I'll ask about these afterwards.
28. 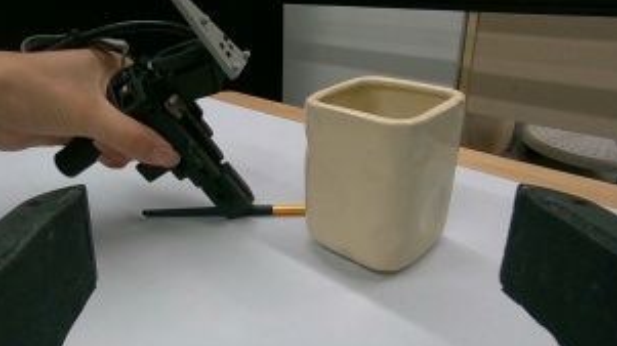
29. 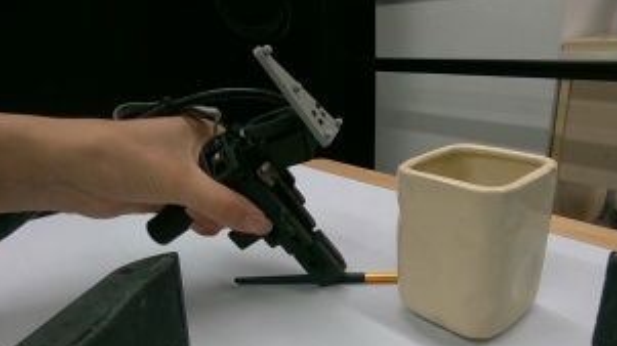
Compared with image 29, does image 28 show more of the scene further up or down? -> Down.
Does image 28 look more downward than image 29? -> Yes.
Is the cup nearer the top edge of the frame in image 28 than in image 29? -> Yes.
